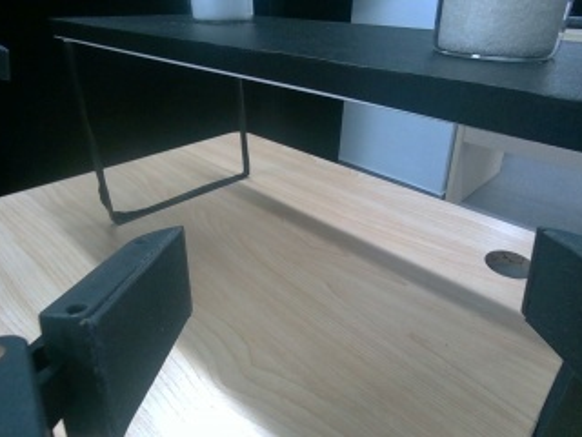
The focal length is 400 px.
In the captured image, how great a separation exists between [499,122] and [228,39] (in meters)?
0.230

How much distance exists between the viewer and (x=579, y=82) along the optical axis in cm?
18.2

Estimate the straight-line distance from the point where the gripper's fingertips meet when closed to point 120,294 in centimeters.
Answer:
6.2

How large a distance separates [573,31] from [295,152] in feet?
3.833

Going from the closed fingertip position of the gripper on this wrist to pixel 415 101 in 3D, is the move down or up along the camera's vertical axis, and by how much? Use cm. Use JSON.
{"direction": "up", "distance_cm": 6.9}

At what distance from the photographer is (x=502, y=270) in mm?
489

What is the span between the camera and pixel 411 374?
0.353 m

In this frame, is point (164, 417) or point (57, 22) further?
point (57, 22)

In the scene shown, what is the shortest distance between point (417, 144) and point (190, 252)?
1558mm

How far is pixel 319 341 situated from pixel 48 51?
90.6cm

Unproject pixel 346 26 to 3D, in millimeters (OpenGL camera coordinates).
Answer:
(61, 207, -422)

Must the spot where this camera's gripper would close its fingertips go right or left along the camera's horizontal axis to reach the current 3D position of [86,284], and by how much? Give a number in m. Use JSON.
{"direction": "left", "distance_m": 0.054}

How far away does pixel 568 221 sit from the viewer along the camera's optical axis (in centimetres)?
185.7

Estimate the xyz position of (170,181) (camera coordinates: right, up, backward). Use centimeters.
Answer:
(-21.5, 6.7, -72.8)

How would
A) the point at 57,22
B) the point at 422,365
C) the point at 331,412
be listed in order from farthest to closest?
the point at 57,22 > the point at 422,365 > the point at 331,412

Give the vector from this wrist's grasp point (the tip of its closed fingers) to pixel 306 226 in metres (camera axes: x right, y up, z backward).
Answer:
(0.007, -0.006, -0.478)

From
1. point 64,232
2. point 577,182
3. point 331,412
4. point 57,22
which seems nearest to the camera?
point 331,412

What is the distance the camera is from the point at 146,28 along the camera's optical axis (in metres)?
0.412

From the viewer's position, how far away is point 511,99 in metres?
0.172

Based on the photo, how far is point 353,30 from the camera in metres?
0.387

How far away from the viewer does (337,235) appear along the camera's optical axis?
0.565 meters

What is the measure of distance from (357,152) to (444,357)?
182.5cm

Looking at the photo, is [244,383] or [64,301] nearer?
[64,301]

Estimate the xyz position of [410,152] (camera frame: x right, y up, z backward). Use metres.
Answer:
(0.584, 0.324, -1.893)

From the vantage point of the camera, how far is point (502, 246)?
1.762 ft

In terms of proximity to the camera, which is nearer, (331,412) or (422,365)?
(331,412)

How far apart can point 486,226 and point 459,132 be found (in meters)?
1.251
